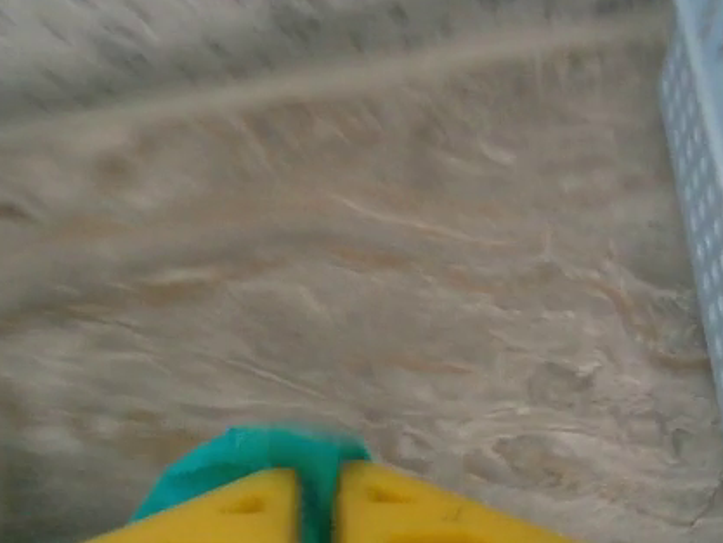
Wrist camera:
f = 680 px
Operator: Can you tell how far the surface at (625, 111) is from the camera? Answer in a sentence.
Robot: Along the camera's viewing axis, the surface at (625, 111) is 371 millimeters out.
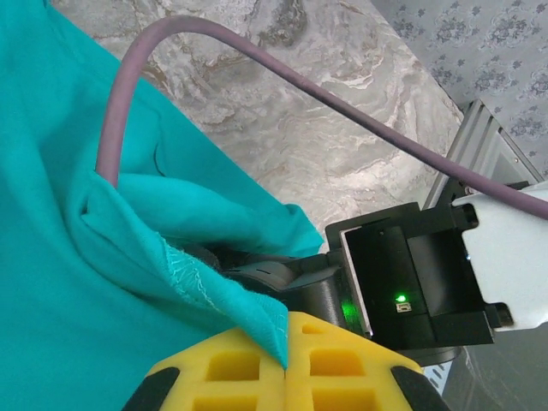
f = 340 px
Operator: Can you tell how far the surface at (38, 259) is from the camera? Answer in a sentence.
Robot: Along the camera's viewing axis, the surface at (38, 259) is 172 millimeters out.
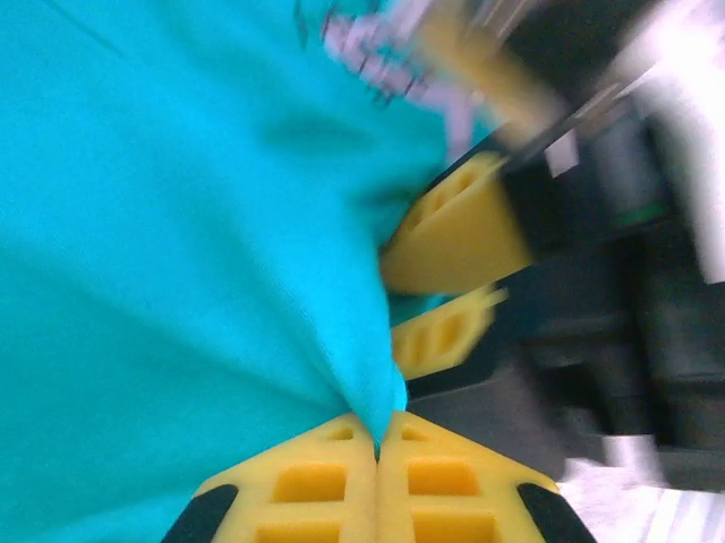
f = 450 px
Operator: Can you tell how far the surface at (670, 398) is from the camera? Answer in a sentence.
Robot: Along the camera's viewing axis, the surface at (670, 398) is 78 millimeters out.
